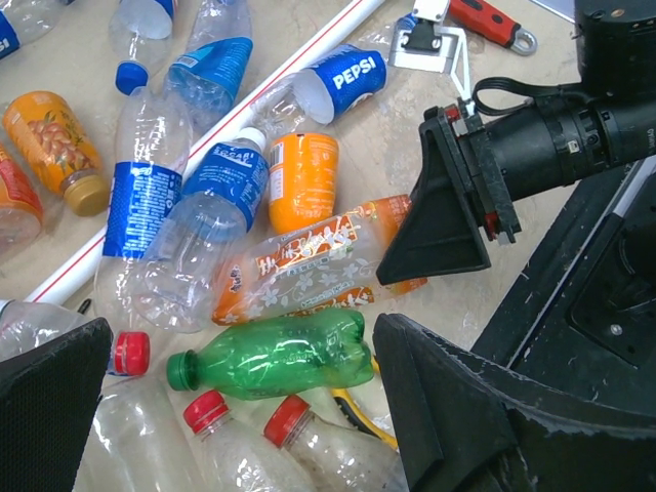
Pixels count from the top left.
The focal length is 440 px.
[request] Which way does the green bottle at (280, 356) slide in the picture if it's pulled toward the green cap at (180, 363), right or left?
[reply] left
[request] One person says the green bottle at (280, 356) is left of the blue cap at (131, 76) in the camera view; another says right. Which word did the correct person use: right or left?
[reply] right
[request] Which direction, left or right, do you sweep the green cap at (180, 363) to get it farther from the gripper, as the camera sees it?
[reply] left
